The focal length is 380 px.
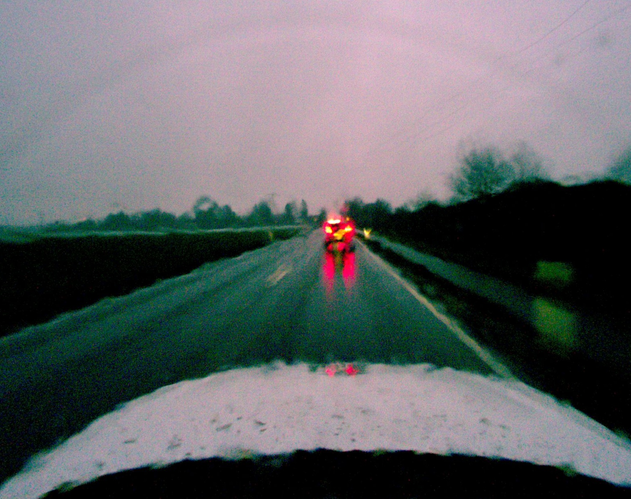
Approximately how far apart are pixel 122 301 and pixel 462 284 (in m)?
7.94

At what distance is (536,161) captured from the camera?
29842 millimetres

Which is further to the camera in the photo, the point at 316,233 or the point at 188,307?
the point at 316,233

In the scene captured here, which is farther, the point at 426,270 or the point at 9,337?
the point at 426,270

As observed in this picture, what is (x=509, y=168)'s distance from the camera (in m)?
30.5

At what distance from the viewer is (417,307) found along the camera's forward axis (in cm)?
672

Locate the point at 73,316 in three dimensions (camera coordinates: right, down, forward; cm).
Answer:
(-465, 126, 763)

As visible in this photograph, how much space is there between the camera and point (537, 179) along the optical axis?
2884 centimetres

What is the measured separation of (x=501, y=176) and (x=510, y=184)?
1677mm

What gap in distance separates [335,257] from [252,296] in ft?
45.4

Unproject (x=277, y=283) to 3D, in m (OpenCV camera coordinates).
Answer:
(-0.99, 0.86, 10.11)

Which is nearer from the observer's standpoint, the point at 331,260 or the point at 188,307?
the point at 188,307

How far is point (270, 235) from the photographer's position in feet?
114

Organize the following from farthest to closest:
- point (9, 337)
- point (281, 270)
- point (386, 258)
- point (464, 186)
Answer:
point (464, 186) > point (386, 258) > point (281, 270) > point (9, 337)

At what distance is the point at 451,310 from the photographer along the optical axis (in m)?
6.74

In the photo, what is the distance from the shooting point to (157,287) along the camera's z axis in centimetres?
1091

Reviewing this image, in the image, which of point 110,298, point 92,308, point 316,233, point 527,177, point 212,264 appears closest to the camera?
point 92,308

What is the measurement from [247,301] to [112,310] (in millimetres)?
2779

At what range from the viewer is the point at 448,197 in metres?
26.7

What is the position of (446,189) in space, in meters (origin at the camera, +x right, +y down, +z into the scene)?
(9.56, -4.34, 26.90)

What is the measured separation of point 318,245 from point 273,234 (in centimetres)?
1392

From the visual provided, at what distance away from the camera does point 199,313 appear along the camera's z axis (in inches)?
267

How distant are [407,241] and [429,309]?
84.2 feet
